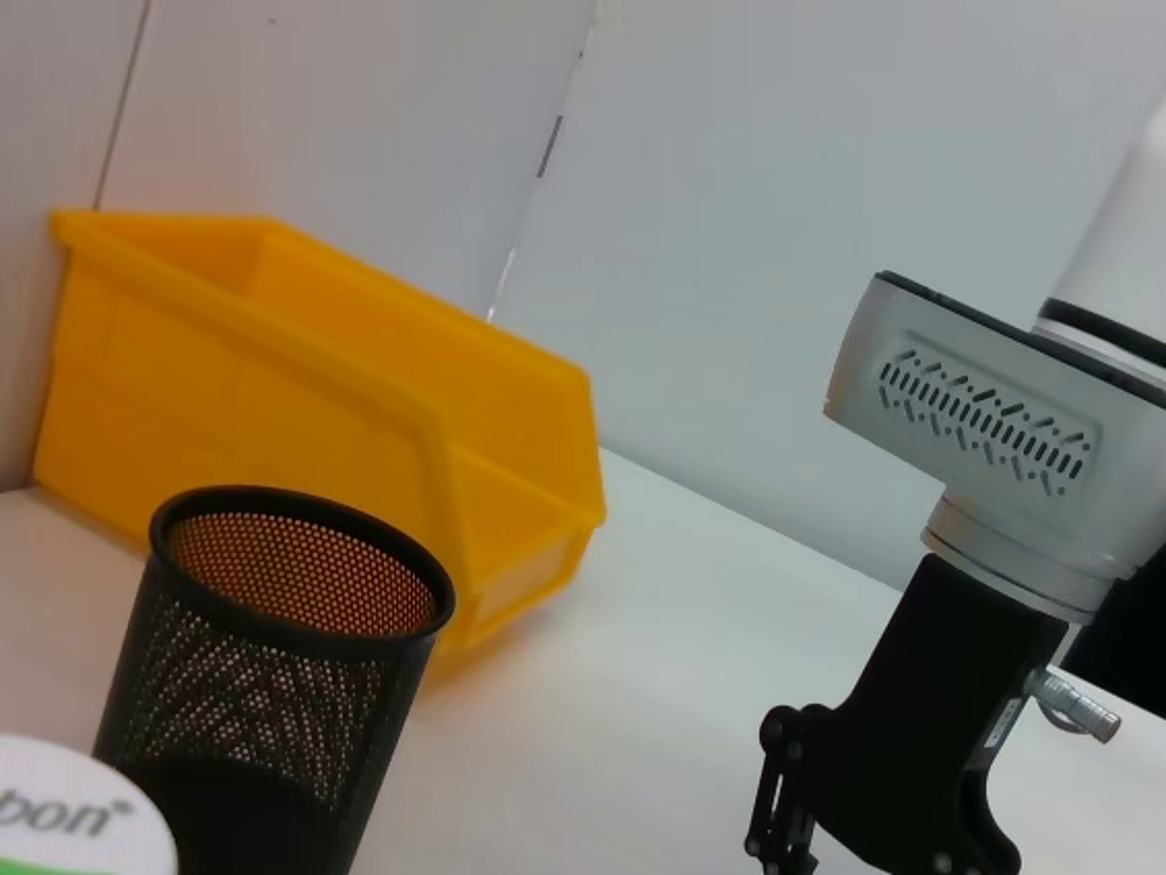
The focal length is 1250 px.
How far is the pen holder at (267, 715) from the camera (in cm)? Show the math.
True size ≈ 7.6 cm
Opposite edges: (111, 687), (390, 759)
Size in pixels = √((390 − 111)² + (759 − 687)²) = 288 px
Distance from the camera = focal length × true size / size in pixels = 1250 × 7.6 / 288 = 33.0 cm
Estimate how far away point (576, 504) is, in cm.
58.8
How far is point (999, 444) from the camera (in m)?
0.327
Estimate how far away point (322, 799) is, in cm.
34.3
